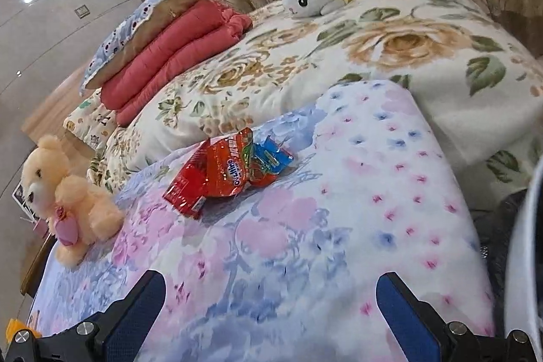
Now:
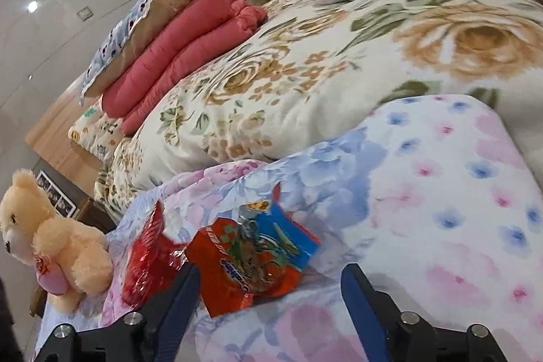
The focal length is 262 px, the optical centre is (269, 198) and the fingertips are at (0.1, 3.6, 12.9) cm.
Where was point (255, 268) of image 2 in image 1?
[245, 170]
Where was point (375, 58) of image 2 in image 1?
[329, 60]
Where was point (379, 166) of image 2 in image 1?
[321, 121]
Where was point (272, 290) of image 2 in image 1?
[256, 183]
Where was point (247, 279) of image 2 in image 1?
[240, 177]
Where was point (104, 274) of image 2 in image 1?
[118, 217]
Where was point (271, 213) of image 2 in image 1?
[261, 144]
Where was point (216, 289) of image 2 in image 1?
[215, 184]
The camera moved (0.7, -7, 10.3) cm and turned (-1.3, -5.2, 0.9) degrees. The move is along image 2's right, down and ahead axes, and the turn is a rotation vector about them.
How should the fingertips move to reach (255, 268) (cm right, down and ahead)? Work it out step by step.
Match in image 1: (245, 170)
Lens distortion: small
Without the rotation = (245, 170) rotated by (1.3, 5.2, -0.9) degrees = (268, 164)
Disparity in y = 164 − 268 = -104 px
Pixels from centre = 164 − 198 = -34 px
Depth = (focal length × move down − pixels from centre × move ahead) ÷ disparity = (262 × (-7) − (-34) × 10.3) ÷ (-104) = (-1834 − (-350.2)) ÷ (-104) = -1483.8 ÷ (-104) = 14.3 cm
Right of the camera = (x − centre x) × depth ÷ focal length = (255 − 269) × 14.3 ÷ 262 = -0.8 cm
Down from the camera = (y − centre y) × depth ÷ focal length = (268 − 198) × 14.3 ÷ 262 = 3.8 cm
Offset = (right, down, depth) − fingertips = (-0.8, 3.8, 14.3) − (0.1, 3.6, 12.9) = (-0.9, 0.2, 1.4) cm
Between the fingers? maybe
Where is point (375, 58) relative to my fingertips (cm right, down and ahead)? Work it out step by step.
Match in image 1: (329, 60)
Lens distortion: too large to triangulate
Depth by eye ≈ 22.1 cm
Right of the camera ≈ 10.7 cm
Down from the camera ≈ -14.1 cm
Offset = (right, down, depth) − fingertips = (10.7, -14.1, 22.1) − (0.1, 3.6, 12.9) = (10.6, -17.7, 9.2) cm
Between the fingers? no
